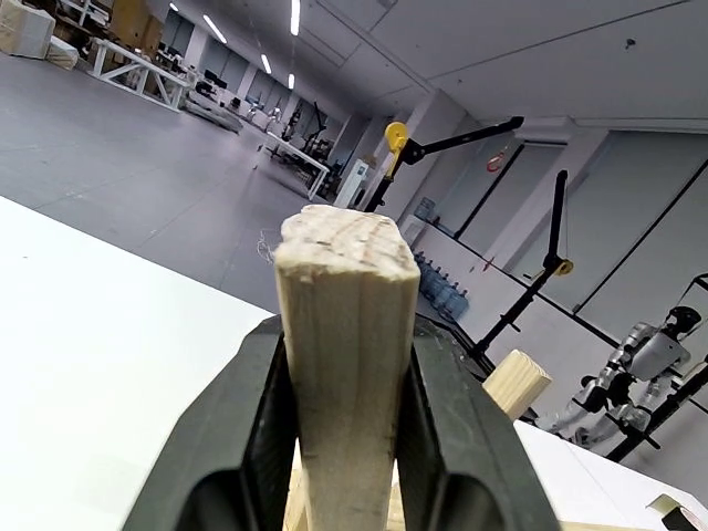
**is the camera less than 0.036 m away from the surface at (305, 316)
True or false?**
false

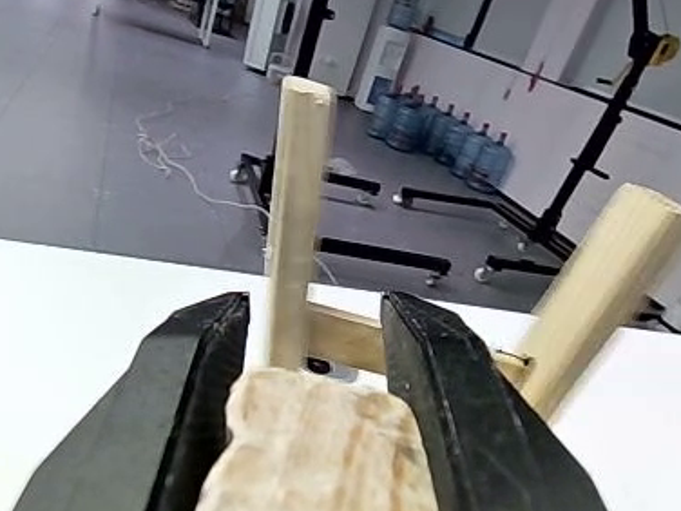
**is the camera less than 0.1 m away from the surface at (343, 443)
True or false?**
true

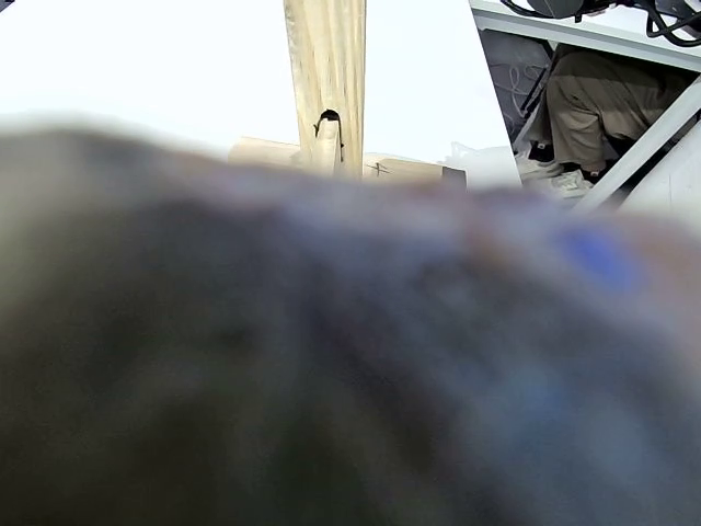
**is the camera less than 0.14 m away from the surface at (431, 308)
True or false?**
true

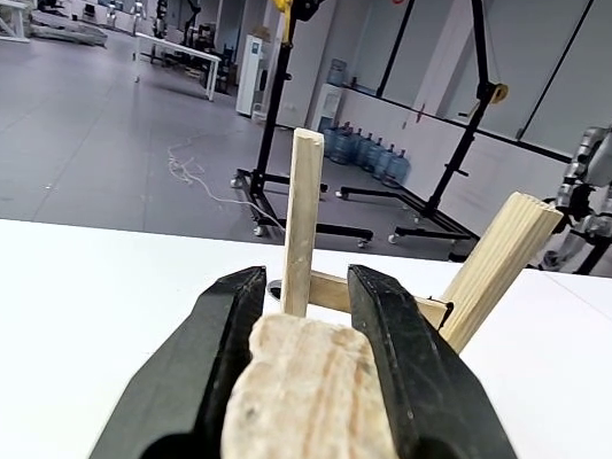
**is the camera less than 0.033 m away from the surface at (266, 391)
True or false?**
false

